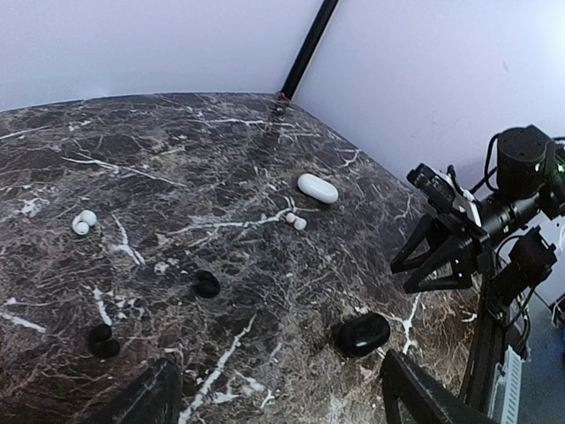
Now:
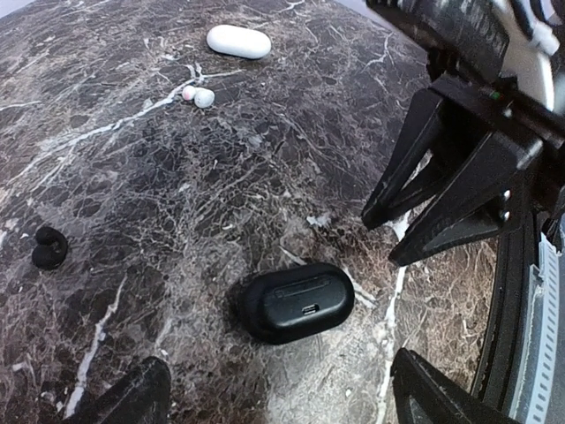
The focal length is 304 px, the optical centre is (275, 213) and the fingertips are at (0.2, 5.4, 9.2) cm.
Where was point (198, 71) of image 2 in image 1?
[292, 204]
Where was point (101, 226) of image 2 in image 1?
[240, 282]
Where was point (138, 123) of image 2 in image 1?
[259, 228]
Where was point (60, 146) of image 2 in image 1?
[207, 224]
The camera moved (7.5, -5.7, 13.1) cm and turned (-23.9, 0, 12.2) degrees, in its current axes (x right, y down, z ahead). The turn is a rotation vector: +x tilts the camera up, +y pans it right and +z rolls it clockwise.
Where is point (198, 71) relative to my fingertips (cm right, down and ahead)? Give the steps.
Match in image 1: (292, 204)
Lens distortion: too large to triangulate
Depth ≈ 25.8 cm
Right of the camera ≈ -7.2 cm
Down from the camera ≈ -13.3 cm
From the fingertips = (right, down, depth) - fingertips = (-7.2, -13.3, 25.8) - (0.2, 5.4, 9.2) = (-7.4, -18.7, 16.6) cm
Between the fingers? no
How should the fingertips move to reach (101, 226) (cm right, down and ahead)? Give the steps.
Match in image 1: (240, 282)
Lens distortion: too large to triangulate
Depth ≈ 16.6 cm
Right of the camera ≈ -10.7 cm
Down from the camera ≈ 0.8 cm
From the fingertips = (right, down, depth) - fingertips = (-10.7, 0.8, 16.6) - (0.2, 5.4, 9.2) = (-10.9, -4.6, 7.4) cm
Between the fingers? no
